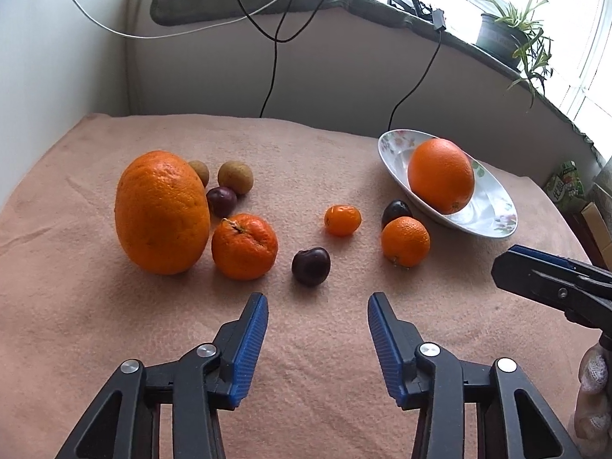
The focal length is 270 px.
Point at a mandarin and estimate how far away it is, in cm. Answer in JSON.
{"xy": [244, 246], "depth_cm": 14.6}
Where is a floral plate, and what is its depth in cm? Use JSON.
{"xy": [494, 219], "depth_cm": 24.4}
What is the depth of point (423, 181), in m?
0.219
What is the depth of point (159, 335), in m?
0.120
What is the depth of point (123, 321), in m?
0.117
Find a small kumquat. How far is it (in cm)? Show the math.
Location: (342, 220)
Endpoints: (323, 221), (362, 221)
Apparent span = 362 − 323 = 39 px
True span ≈ 2.9 cm
Distance = focal length × true span / apparent span = 270 × 2.9 / 39 = 20.1 cm
